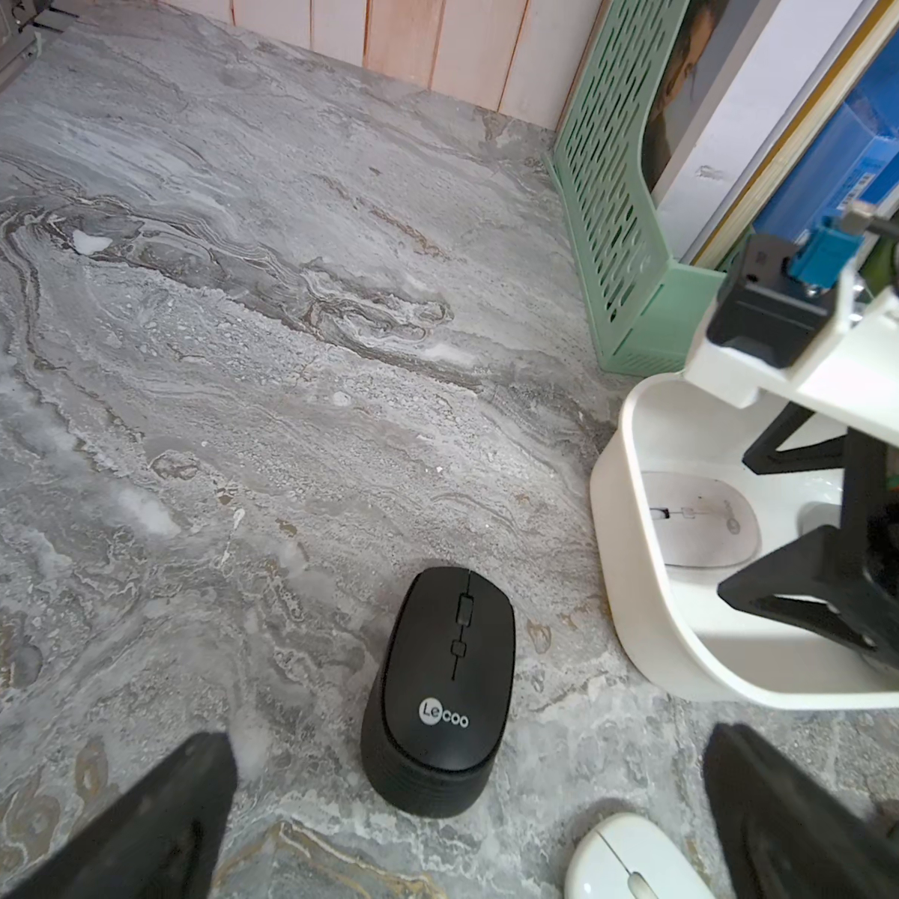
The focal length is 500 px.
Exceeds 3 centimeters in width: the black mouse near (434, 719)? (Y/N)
Y

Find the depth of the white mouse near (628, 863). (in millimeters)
202 millimeters

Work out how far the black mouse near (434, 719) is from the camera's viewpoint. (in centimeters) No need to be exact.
20 centimeters

